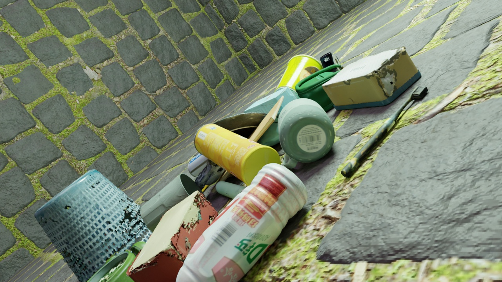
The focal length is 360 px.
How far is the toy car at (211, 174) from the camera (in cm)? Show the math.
Opposite edges: (216, 164), (200, 188)
Actual span across the line of sight ≈ 6.2 cm
Span in pixels = √((216 − 200)² + (188 − 164)²) = 29 px
Distance from the camera = focal length × actual span ÷ span in pixels = 360 × 6.2 ÷ 29 = 77.0 cm
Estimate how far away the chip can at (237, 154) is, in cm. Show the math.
Opposite edges: (195, 134), (280, 163)
Actual span across the line of sight ≈ 16.1 cm
Span in pixels = √((280 − 195)² + (163 − 134)²) = 90 px
Distance from the camera = focal length × actual span ÷ span in pixels = 360 × 16.1 ÷ 90 = 64.4 cm
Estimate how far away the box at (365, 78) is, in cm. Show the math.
Opposite edges: (333, 106), (411, 59)
Actual span across the line of sight ≈ 15.9 cm
Span in pixels = √((411 − 333)² + (106 − 59)²) = 91 px
Distance from the camera = focal length × actual span ÷ span in pixels = 360 × 15.9 ÷ 91 = 62.9 cm
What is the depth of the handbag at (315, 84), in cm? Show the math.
Opposite edges: (298, 96), (342, 67)
Actual span across the line of sight ≈ 11.3 cm
Span in pixels = √((342 − 298)² + (96 − 67)²) = 53 px
Distance from the camera = focal length × actual span ÷ span in pixels = 360 × 11.3 ÷ 53 = 76.8 cm
